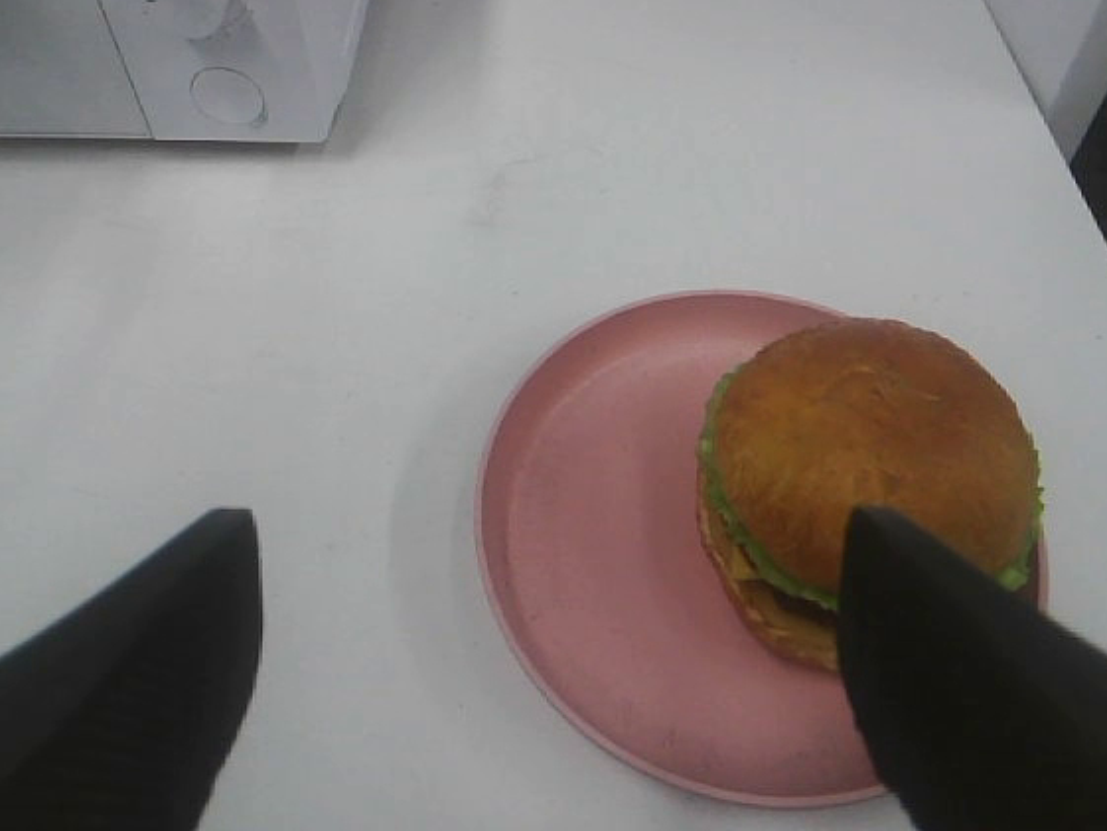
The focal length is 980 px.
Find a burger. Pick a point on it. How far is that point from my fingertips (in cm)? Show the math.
Where the fingertips would meet: at (554, 574), depth ≈ 12.0 cm
Burger: at (869, 447), depth ≈ 30.3 cm
Forward = object depth - fingertip depth = 30.3 - 12.0 = 18.3 cm
Right of the fingertips ≈ 9.7 cm
Down from the fingertips ≈ 0.8 cm
Distance = √(forward² + right² + down²) = √(18.3² + 9.7² + 0.8²) = 20.7 cm
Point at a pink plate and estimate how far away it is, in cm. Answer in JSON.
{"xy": [592, 557], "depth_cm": 37.7}
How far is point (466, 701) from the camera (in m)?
0.347
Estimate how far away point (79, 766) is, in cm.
7.4
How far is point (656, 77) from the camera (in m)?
0.585
